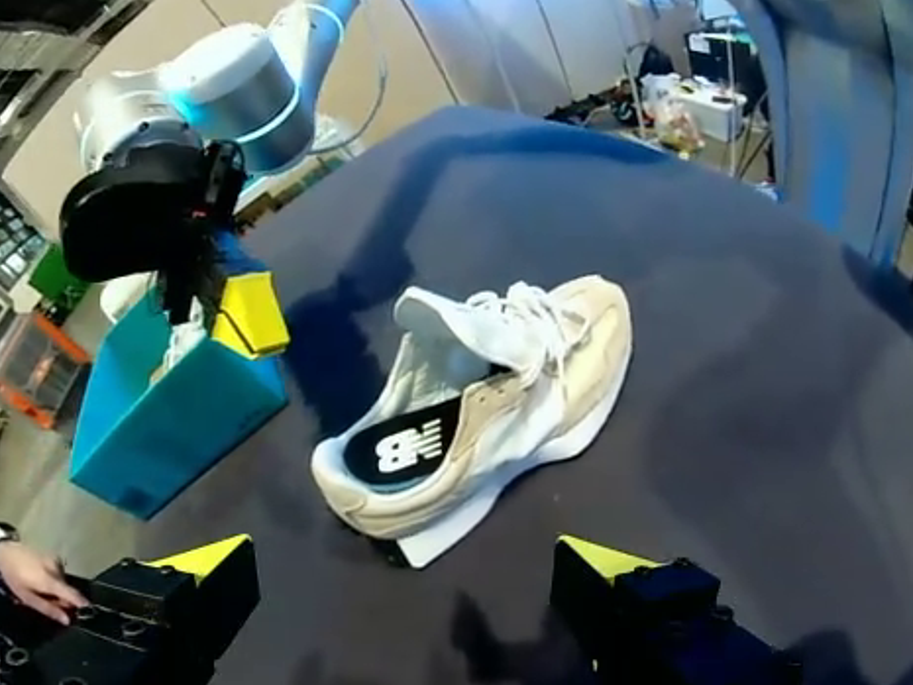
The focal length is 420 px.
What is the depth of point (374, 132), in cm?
192.0
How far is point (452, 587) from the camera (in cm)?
28.7
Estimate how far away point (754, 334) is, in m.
0.27
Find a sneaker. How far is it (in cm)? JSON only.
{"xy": [480, 407], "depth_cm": 24.2}
